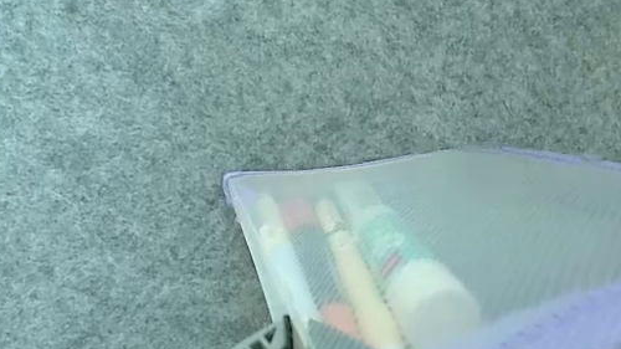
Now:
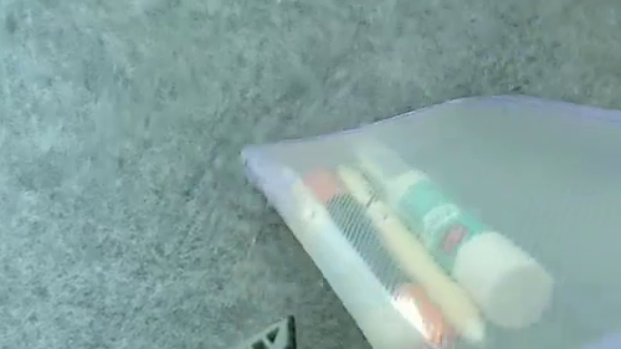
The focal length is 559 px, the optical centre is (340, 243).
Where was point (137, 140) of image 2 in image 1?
[173, 142]
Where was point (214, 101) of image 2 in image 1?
[254, 118]
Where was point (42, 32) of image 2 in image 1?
[101, 21]
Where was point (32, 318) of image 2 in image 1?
[33, 296]
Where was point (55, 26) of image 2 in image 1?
[115, 17]
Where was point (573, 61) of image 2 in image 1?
[591, 148]
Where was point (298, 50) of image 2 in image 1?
[343, 87]
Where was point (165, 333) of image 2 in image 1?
[163, 335]
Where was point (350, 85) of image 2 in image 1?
[388, 129]
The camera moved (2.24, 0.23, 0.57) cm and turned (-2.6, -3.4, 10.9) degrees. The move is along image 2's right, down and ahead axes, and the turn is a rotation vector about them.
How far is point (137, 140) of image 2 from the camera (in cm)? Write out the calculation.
Match in image 1: (173, 142)
Lens distortion: small
Without the rotation = (173, 142) rotated by (2.6, 3.4, -10.9) degrees = (189, 148)
Disparity in x = 189 - 137 = 52 px
Pixels from centre = 189 - 340 = -151 px
Depth = (focal length * move right - pixels from centre * move ahead) / disparity = (559 * 2.24 - (-151) * 0.57) / 52 = (1252.16 - (-86.07)) / 52 = 1338.23 / 52 = 25.7 cm
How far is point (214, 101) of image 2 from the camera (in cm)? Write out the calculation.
Match in image 1: (254, 118)
Lens distortion: small
Without the rotation = (254, 118) rotated by (2.6, 3.4, -10.9) degrees = (262, 108)
Disparity in x = 262 - 214 = 48 px
Pixels from centre = 262 - 340 = -78 px
Depth = (focal length * move right - pixels from centre * move ahead) / disparity = (559 * 2.24 - (-78) * 0.57) / 48 = (1252.16 - (-44.46)) / 48 = 1296.62 / 48 = 27.0 cm
